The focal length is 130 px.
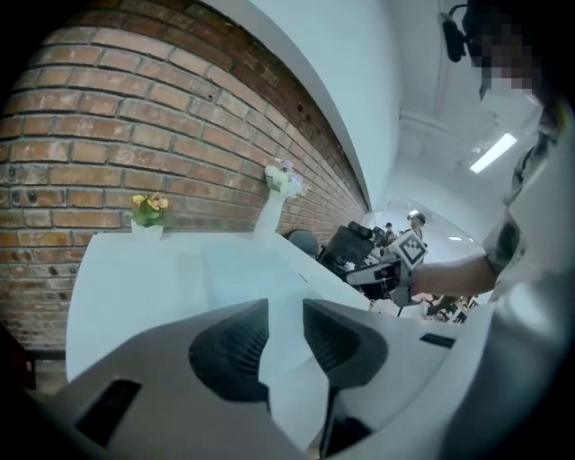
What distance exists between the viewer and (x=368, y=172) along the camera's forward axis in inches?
47.13

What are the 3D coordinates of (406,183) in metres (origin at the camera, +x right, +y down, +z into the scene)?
(2.882, -1.152, 2.583)

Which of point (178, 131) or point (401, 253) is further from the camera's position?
point (178, 131)

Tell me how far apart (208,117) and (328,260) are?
1.614 m

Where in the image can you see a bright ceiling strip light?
[497, 152]

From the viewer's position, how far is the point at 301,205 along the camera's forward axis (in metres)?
0.881

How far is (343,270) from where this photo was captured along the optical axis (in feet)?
4.431

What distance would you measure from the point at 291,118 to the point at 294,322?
2.470 ft

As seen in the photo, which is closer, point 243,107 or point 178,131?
point 178,131

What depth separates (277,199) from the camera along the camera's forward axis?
0.547 metres

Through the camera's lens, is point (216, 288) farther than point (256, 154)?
No

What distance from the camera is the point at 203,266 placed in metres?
0.330

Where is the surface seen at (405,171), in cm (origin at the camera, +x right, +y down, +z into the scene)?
(290.6, -148.2, 257.0)

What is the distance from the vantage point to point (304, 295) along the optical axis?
0.406 meters

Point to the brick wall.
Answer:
(108, 118)

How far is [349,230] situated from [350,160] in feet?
3.329

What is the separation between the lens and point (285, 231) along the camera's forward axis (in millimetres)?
890

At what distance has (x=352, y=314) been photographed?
0.213 ft

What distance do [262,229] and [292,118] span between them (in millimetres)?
519
